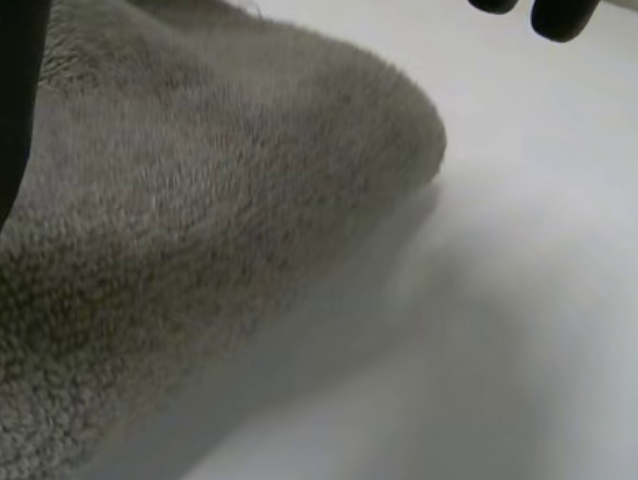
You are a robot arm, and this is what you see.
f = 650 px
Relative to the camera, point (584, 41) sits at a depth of fifty-one centimetres.
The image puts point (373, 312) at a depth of twenty-one centimetres.
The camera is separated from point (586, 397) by nineteen centimetres.
